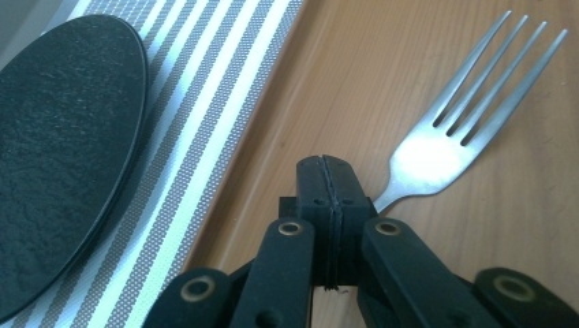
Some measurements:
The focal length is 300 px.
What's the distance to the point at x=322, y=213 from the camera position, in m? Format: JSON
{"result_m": 0.075}
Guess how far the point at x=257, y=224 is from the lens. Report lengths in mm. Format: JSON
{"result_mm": 127}
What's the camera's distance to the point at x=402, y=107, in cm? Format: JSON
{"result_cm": 12.0}
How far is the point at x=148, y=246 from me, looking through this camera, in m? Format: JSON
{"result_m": 0.149}
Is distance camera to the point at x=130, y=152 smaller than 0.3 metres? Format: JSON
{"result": true}
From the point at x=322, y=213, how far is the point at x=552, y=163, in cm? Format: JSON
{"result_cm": 7.8}
